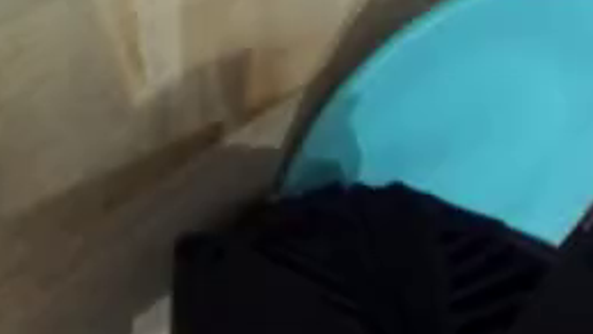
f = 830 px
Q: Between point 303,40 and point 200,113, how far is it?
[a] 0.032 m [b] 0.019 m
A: [a]
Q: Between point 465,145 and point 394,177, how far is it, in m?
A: 0.021 m
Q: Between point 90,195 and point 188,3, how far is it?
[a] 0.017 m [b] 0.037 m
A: [b]
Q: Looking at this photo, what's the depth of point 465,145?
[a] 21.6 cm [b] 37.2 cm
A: [a]
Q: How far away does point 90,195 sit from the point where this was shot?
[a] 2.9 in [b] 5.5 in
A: [b]
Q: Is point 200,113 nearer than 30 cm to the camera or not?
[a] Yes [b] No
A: [a]
